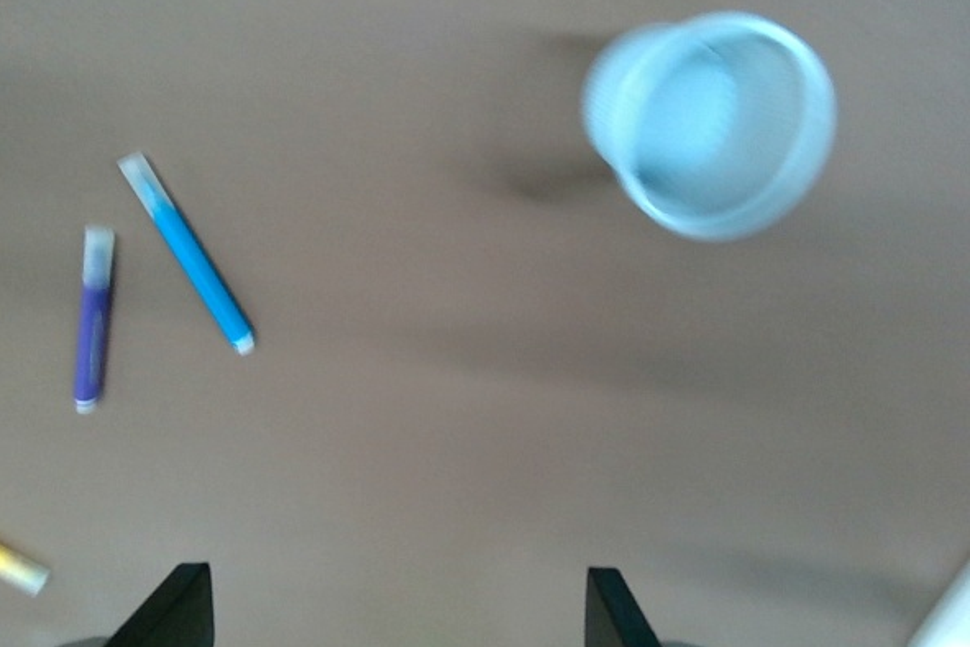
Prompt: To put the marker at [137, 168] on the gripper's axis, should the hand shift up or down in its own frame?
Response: up

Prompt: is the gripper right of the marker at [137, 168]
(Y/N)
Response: Y

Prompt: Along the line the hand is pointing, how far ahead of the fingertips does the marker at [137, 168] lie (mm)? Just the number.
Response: 231

